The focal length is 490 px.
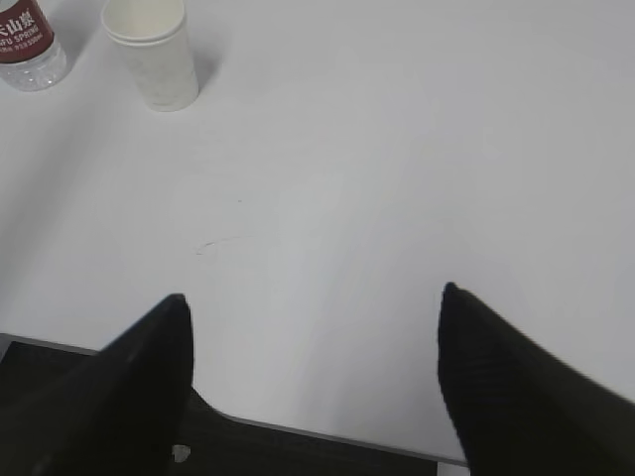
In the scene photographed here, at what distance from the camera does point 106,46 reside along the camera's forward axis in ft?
1.744

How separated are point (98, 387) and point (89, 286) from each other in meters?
0.322

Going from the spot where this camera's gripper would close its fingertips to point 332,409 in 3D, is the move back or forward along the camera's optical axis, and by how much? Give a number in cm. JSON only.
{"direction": "forward", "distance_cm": 19.6}

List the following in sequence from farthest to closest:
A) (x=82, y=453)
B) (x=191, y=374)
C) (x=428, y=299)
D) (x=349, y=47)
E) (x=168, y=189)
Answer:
1. (x=349, y=47)
2. (x=168, y=189)
3. (x=428, y=299)
4. (x=191, y=374)
5. (x=82, y=453)

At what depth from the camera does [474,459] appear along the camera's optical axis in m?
0.100

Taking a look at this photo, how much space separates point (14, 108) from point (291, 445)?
16.10 inches

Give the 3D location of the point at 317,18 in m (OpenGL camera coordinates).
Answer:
(-0.003, 0.227, -0.552)

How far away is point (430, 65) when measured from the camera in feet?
1.648

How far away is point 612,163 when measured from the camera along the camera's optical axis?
42.5cm

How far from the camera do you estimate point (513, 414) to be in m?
0.081

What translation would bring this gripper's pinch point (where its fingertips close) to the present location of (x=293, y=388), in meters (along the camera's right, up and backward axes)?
(-0.016, -0.087, -0.203)

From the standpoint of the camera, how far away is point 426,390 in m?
0.322

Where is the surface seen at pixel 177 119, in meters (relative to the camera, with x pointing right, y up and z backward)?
(-0.136, 0.096, -0.467)

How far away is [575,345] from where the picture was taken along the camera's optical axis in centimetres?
33.7

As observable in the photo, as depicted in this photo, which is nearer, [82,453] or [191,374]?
[82,453]

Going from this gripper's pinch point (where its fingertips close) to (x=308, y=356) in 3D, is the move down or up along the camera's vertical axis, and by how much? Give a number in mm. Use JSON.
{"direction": "down", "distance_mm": 69}

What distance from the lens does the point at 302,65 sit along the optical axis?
0.507 meters

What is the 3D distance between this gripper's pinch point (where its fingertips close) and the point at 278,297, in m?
0.244

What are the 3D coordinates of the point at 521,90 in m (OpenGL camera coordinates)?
(0.197, 0.126, -0.479)

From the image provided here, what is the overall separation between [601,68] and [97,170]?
0.496 metres

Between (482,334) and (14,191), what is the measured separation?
0.443 m

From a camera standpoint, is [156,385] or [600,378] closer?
[156,385]

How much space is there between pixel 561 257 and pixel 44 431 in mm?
380

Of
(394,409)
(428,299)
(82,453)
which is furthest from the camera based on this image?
(428,299)

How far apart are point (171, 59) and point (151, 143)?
7.9cm

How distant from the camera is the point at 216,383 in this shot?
0.327 meters

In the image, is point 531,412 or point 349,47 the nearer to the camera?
point 531,412
